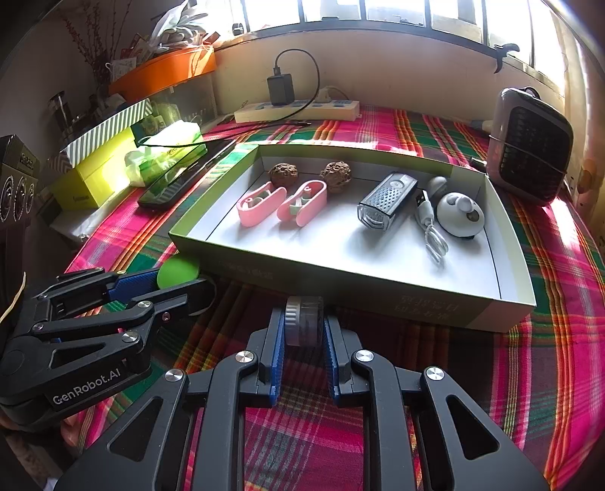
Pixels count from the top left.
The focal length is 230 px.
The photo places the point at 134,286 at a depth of 0.122 metres.
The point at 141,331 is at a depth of 0.079 metres.
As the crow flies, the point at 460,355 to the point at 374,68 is 0.532 metres.
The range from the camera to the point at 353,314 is 0.133 metres.
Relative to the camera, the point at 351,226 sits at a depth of 0.180 metres.
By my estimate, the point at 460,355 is 0.104 metres from the camera.
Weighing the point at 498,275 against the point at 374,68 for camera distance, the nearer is the point at 498,275.
